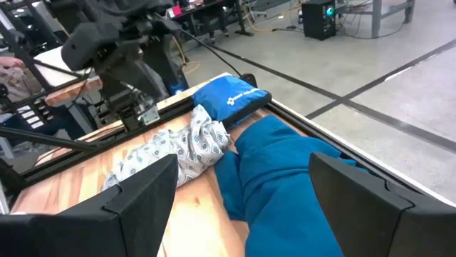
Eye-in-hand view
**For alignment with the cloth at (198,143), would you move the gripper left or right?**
Left, judging by the image.

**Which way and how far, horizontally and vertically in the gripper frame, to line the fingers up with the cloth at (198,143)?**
Move 7.1 centimetres to the left and 14.4 centimetres down.

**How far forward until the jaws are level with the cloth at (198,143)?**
Approximately 34.7 centimetres.

